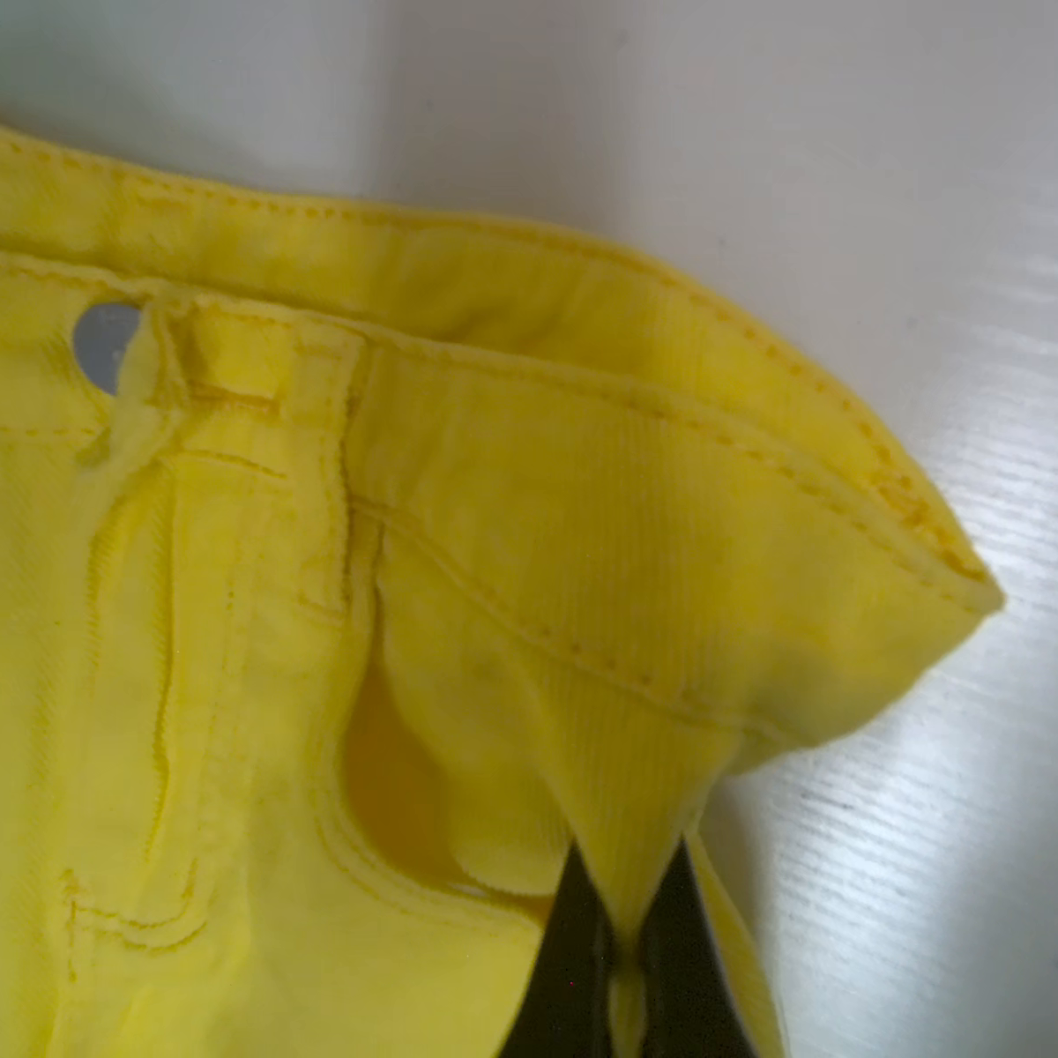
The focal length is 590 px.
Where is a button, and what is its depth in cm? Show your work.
Location: (106, 328)
Opposite edges: (88, 378), (115, 302)
Apparent size = √((115 − 88)² + (378 − 302)²) = 81 px
Physical size ≈ 1.5 cm
Distance from the camera = focal length × physical size ÷ apparent size = 590 × 1.5 ÷ 81 = 10.9 cm
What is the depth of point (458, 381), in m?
0.106
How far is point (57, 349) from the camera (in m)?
0.119
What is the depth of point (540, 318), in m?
0.105
